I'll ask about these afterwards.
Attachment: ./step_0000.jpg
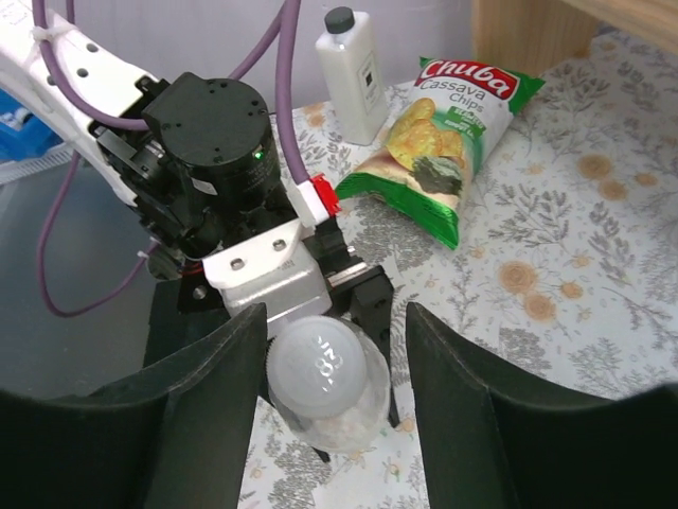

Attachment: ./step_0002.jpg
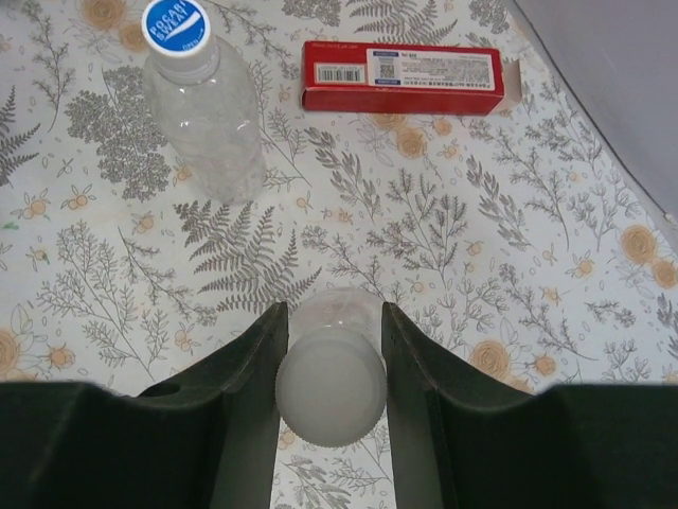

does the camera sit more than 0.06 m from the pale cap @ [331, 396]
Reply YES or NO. YES
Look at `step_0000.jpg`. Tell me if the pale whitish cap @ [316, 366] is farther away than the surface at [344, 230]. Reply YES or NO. NO
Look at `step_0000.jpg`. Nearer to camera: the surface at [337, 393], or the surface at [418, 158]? It looks like the surface at [337, 393] is nearer.
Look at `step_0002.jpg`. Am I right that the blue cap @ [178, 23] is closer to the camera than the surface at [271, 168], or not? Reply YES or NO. YES
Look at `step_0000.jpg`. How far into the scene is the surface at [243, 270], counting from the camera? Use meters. Close to 0.176 m.
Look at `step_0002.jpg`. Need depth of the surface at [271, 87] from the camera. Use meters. 0.402 m, roughly.
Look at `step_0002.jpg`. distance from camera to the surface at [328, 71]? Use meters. 0.366 m from the camera.
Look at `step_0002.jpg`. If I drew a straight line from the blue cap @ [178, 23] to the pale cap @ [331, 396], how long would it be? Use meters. I'd say 0.168 m.
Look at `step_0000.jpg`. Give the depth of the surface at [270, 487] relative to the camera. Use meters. I'd estimate 0.412 m.
